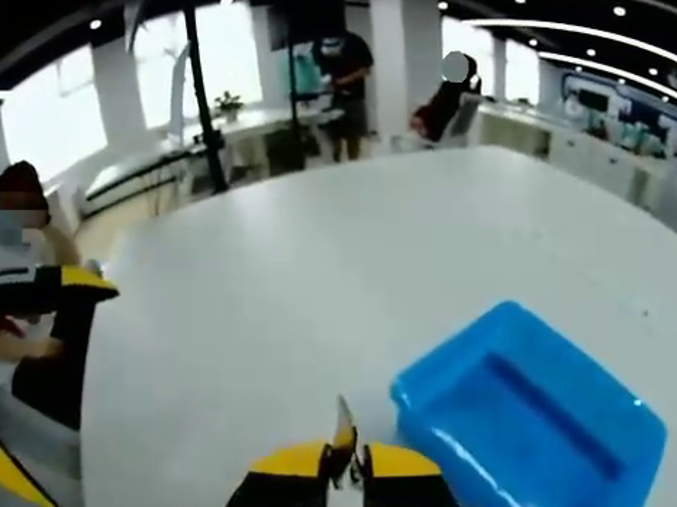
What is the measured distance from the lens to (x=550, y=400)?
17.2cm

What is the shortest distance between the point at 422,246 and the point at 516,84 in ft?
18.954

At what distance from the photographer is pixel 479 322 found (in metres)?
0.191

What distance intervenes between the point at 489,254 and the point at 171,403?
383mm

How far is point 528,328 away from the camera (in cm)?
19.0

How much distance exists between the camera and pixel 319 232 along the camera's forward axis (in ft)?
1.403

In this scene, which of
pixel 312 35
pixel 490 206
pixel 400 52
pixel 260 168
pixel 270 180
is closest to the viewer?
pixel 490 206

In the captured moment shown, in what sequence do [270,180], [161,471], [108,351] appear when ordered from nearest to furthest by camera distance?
[161,471], [108,351], [270,180]

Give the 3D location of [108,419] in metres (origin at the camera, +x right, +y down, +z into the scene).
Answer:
(-0.205, 0.137, 0.183)

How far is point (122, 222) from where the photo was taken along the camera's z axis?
2.568 metres

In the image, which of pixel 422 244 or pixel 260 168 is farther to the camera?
pixel 260 168

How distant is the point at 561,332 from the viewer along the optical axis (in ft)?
0.779

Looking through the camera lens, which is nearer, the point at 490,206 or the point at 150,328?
the point at 150,328

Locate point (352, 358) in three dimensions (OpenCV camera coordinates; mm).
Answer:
(12, 85, 239)

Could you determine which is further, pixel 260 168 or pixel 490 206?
pixel 260 168

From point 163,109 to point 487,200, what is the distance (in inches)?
150.60

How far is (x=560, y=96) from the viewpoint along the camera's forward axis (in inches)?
159.87

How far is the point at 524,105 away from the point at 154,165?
5.067m

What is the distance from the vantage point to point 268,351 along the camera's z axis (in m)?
0.250

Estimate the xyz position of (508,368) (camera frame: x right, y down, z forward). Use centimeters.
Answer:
(13.6, 8.8, 20.5)

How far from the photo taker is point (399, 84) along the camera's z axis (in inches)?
122.88

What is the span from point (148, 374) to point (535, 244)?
0.499 m

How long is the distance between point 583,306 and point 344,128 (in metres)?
2.194
